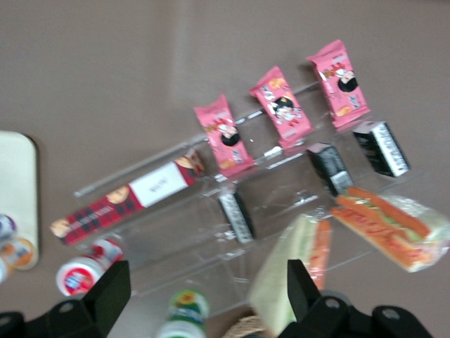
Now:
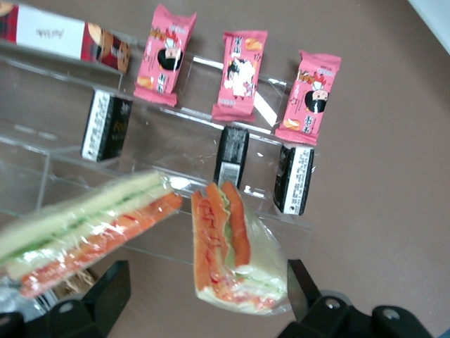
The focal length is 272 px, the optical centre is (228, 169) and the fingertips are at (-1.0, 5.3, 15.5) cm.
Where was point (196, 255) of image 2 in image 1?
[383, 248]
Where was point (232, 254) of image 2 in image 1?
[412, 232]
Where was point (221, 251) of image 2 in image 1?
[399, 235]
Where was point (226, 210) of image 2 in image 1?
[372, 208]
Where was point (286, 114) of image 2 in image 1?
[334, 107]
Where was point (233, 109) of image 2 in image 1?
[296, 134]
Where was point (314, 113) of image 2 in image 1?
[353, 91]
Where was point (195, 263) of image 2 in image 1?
[389, 254]
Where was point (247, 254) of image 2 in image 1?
[423, 225]
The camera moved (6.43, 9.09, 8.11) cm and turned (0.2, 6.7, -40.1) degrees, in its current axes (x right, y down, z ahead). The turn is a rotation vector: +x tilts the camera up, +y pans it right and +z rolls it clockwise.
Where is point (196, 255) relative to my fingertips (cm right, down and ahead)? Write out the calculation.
Match in image 1: (383, 248)
Lens distortion: small
With the camera's turn undone = (383, 248) rotated by (-0.2, -6.7, 40.1) degrees = (264, 313)
Shift in x = 264 - 196 = 68 px
Pixels from centre = 264 - 228 = 36 px
Depth = (focal length * move right - pixels from centre * move ahead) / shift = (272 * 6.43 - 36 * 8.11) / 68 = (1748.96 - 291.96) / 68 = 1457 / 68 = 21.4 cm
Right of the camera = (x - centre x) * depth / focal length = (196 - 228) * 21.4 / 272 = -2.5 cm
Down from the camera = (y - centre y) * depth / focal length = (255 - 169) * 21.4 / 272 = 6.8 cm
From the fingertips = (right, down, depth) - fingertips = (-2.5, 6.8, 21.4) - (-1.0, 5.3, 15.5) = (-1.5, 1.5, 5.9) cm
Between the fingers? no
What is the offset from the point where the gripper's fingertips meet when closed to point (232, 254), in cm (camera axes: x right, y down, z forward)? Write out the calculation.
Match in image 1: (412, 232)
Lens distortion: small
With the camera's turn undone = (412, 232) rotated by (-0.2, -6.7, 40.1) degrees = (294, 317)
Shift in y = 317 - 254 = 63 px
Pixels from centre = 317 - 169 = 148 px
Depth = (focal length * move down - pixels from centre * move ahead) / shift = (272 * 9.09 - 148 * 8.11) / 63 = (2472.48 - 1200.28) / 63 = 1272.2 / 63 = 20.2 cm
Right of the camera = (x - centre x) * depth / focal length = (232 - 228) * 20.2 / 272 = 0.3 cm
Down from the camera = (y - centre y) * depth / focal length = (254 - 169) * 20.2 / 272 = 6.3 cm
From the fingertips = (right, down, depth) - fingertips = (0.3, 6.3, 20.2) - (-1.0, 5.3, 15.5) = (1.3, 1.0, 4.7) cm
Between the fingers? no
